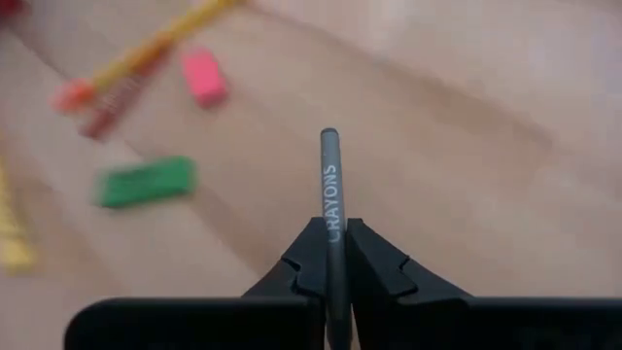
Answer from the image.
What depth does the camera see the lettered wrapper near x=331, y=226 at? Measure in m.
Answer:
Its depth is about 0.102 m.
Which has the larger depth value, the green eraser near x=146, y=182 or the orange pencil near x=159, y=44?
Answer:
The orange pencil is the farther one.
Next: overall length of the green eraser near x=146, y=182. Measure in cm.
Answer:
Estimated 5.4 cm.
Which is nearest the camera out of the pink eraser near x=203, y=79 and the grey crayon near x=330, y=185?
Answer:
The grey crayon is nearer the lens.
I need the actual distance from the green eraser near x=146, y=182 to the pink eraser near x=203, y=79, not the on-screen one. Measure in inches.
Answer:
approx 2.9 in
